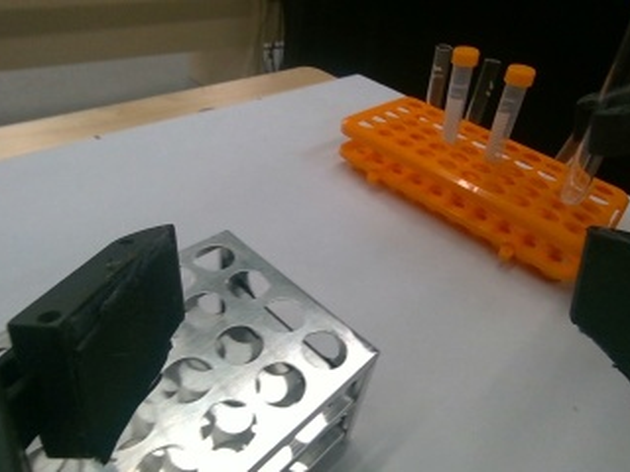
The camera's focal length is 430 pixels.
point column 189, row 382 camera range (cm): 15
more distant: point column 451, row 370 or point column 329, row 410: point column 451, row 370
point column 522, row 421 distance from point column 329, row 410 (cm): 13
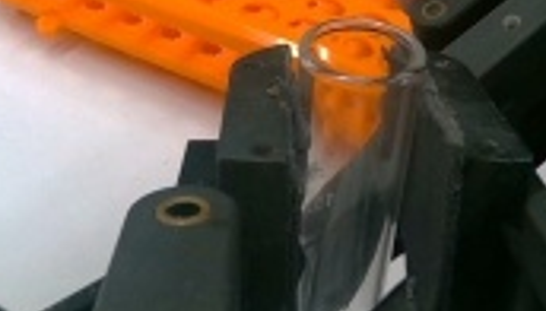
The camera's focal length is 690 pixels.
point column 65, row 52 camera range (cm): 34
more distant: point column 338, row 207 or point column 80, row 252: point column 80, row 252
point column 223, row 211 distance from point column 338, row 207 (cm): 3
